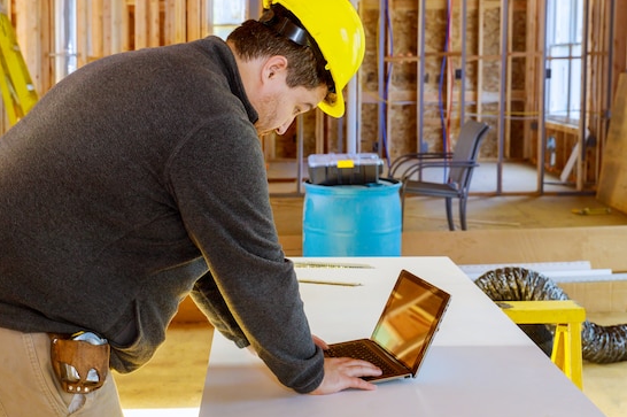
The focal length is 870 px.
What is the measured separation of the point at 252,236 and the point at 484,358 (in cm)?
70

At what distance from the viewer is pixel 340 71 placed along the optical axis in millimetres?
1608

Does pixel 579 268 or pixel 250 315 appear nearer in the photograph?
pixel 250 315

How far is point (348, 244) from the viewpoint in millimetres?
4067

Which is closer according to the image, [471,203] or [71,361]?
[71,361]

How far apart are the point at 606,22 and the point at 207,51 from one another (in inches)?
300

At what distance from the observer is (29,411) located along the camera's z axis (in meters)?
1.49

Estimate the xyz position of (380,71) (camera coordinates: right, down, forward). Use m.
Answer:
(0.61, -1.24, 7.91)

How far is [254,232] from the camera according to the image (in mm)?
1403

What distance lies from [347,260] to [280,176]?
21.7 ft

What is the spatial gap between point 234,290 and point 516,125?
988 centimetres

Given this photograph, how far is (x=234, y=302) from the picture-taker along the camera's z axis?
4.78 ft

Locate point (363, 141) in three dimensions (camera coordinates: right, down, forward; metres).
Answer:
(0.61, -0.81, 10.58)

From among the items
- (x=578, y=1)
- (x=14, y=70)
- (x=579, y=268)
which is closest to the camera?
(x=579, y=268)

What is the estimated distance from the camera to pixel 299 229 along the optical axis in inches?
258

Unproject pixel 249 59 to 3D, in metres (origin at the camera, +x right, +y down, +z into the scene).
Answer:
(-0.11, -0.26, 1.52)

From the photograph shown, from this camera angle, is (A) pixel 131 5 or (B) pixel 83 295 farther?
(A) pixel 131 5

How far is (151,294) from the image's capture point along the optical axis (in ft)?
5.01

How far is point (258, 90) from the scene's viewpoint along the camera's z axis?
153 cm

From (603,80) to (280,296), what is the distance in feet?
25.2

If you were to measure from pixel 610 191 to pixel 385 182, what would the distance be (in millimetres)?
4201

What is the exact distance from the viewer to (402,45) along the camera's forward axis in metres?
10.5

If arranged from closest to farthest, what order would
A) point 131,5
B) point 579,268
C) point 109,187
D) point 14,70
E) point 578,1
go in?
1. point 109,187
2. point 579,268
3. point 14,70
4. point 578,1
5. point 131,5
